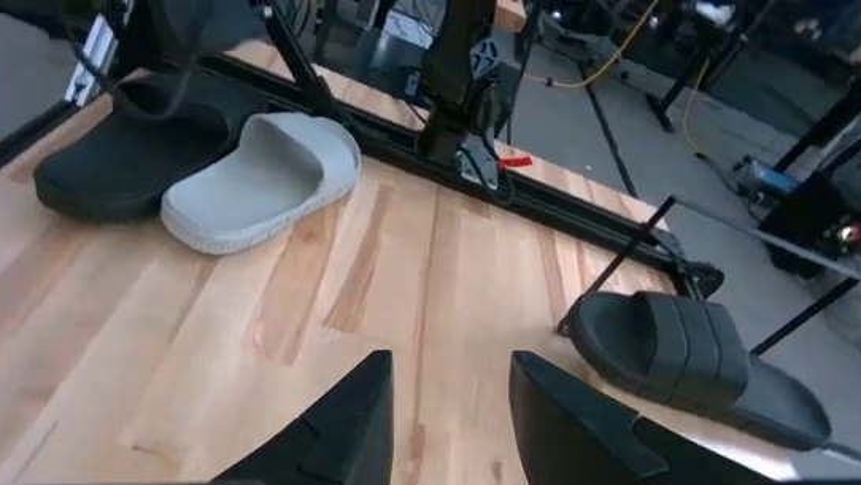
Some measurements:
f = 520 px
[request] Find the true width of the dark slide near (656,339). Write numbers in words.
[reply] ten centimetres
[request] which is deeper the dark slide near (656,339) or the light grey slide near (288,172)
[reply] the light grey slide
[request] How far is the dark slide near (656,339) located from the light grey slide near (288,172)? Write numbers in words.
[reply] thirty-six centimetres
